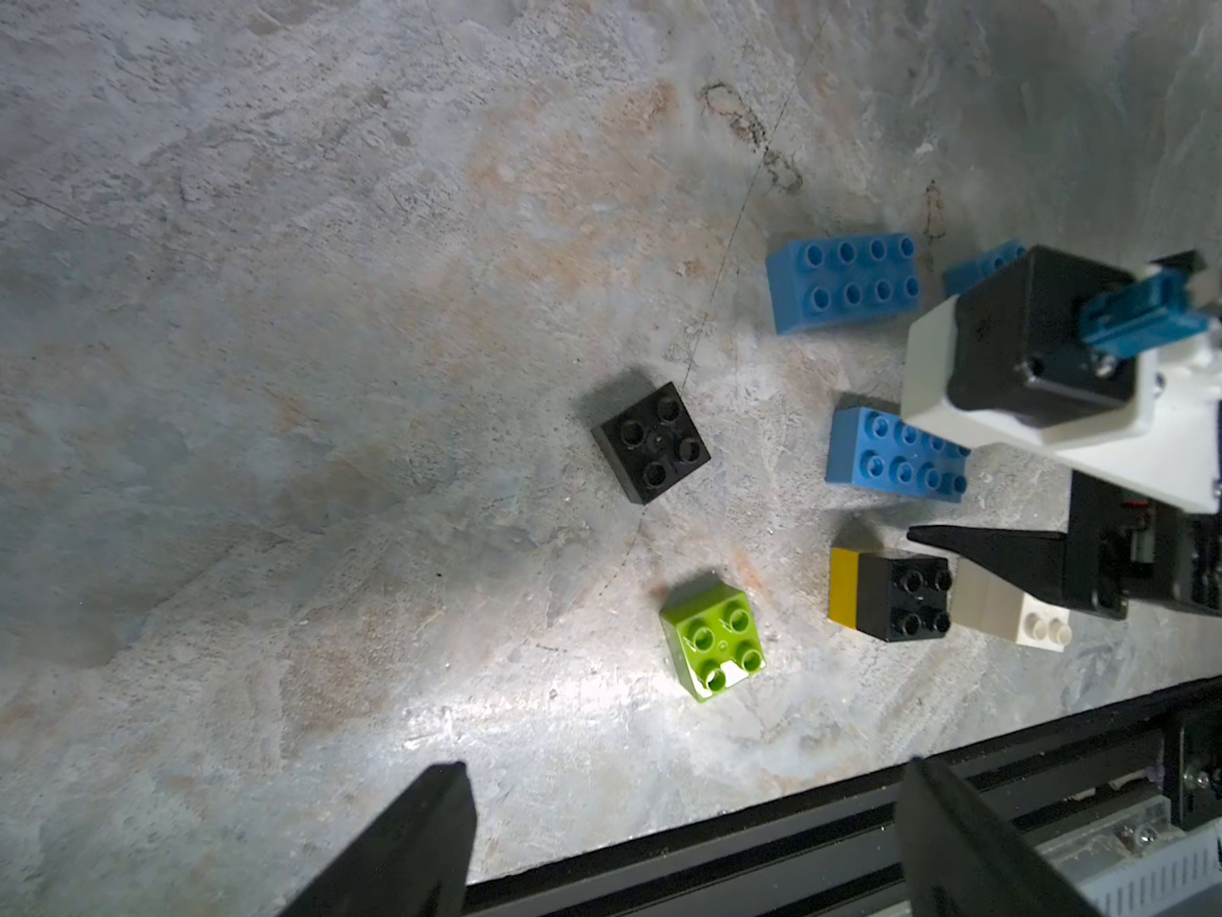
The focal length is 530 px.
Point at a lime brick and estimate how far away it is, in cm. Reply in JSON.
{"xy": [710, 623], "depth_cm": 20.5}
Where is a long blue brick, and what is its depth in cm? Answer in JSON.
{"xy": [848, 279], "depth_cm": 22.5}
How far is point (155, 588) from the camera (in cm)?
16.1
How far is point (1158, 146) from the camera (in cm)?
33.1
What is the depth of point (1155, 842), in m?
0.331
